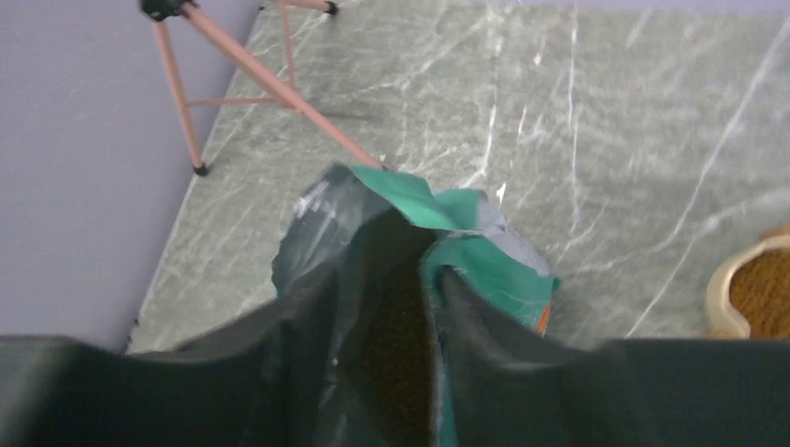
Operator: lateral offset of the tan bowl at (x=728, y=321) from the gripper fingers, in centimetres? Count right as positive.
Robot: +31.3
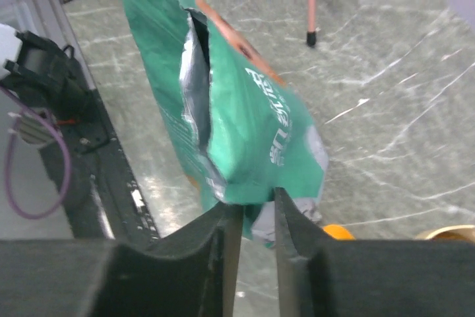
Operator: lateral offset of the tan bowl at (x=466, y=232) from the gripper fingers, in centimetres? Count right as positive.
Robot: +28.4
